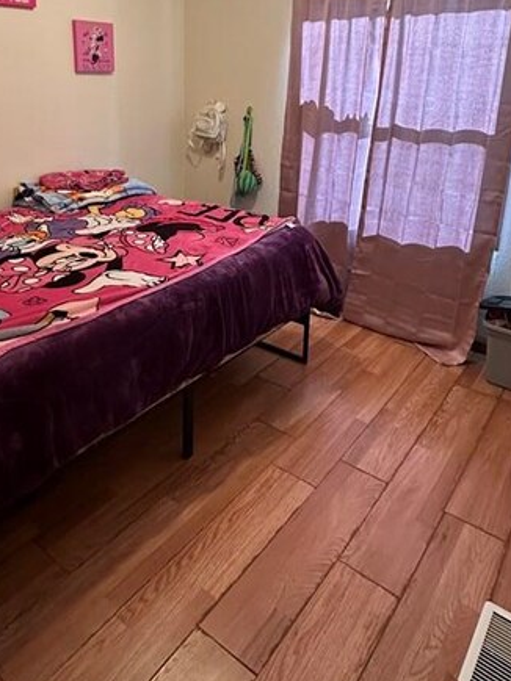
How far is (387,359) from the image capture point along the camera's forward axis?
110 inches

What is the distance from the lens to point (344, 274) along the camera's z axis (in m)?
3.08

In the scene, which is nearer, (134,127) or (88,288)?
(88,288)

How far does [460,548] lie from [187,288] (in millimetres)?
1151

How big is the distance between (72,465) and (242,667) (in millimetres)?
859

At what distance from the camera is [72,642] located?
4.81 feet

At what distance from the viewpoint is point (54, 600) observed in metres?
1.55

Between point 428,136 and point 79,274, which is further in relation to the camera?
point 428,136

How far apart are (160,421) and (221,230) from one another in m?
0.86

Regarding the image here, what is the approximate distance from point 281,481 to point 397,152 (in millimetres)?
1770

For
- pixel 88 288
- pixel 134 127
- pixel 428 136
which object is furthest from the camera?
pixel 134 127

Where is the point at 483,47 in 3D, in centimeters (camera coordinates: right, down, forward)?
(108, -139, 224)

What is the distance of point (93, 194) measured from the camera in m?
2.68

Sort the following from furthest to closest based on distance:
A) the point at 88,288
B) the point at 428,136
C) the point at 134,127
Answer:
the point at 134,127
the point at 428,136
the point at 88,288

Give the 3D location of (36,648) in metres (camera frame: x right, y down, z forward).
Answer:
(-0.57, 0.74, 1.45)

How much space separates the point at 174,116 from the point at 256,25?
0.91m

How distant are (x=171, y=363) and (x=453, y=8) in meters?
2.14

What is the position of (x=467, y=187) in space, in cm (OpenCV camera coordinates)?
(105, -80, 255)

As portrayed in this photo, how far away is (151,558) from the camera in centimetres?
168

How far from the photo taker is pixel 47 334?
137cm

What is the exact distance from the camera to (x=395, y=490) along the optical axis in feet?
6.61

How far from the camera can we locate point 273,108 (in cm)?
303

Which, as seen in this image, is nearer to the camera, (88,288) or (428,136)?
(88,288)
